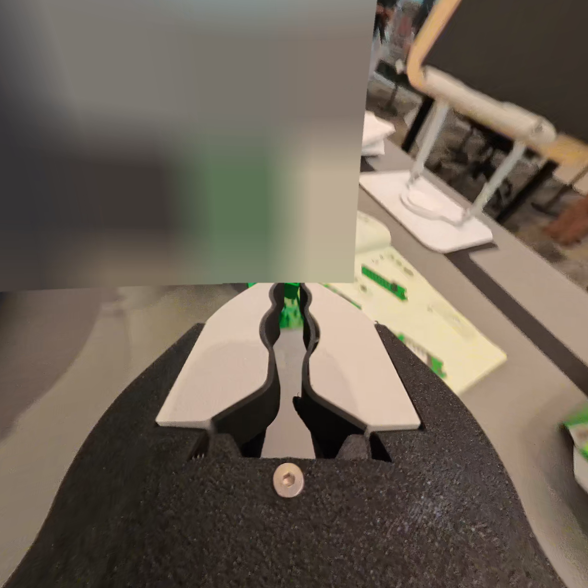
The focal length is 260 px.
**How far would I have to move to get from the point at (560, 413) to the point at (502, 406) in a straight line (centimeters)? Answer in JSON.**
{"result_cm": 6.5}

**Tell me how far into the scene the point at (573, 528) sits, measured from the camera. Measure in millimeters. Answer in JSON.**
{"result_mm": 198}

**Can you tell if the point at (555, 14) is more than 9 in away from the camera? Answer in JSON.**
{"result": true}

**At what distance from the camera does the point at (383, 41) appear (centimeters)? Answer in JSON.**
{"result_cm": 452.9}

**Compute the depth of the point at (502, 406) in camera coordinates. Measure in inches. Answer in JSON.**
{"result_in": 10.0}

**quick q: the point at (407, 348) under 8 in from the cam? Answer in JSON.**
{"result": true}

